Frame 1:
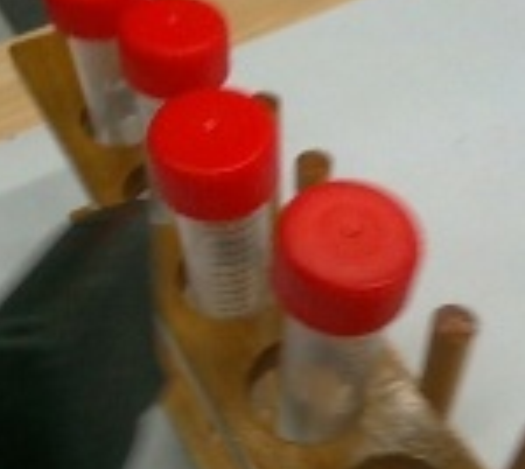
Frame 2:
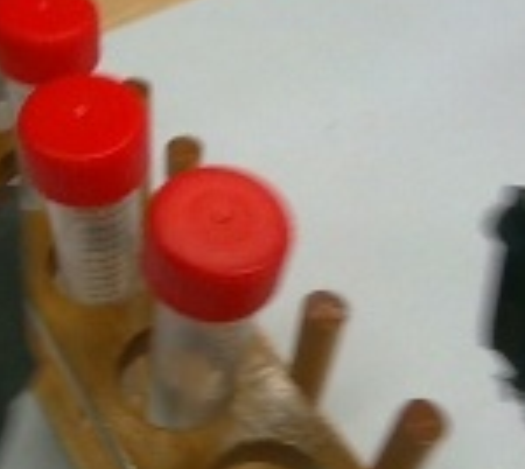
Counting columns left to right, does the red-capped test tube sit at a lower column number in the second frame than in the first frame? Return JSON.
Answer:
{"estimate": "yes"}
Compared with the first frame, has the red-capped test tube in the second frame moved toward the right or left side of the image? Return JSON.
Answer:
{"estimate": "left"}
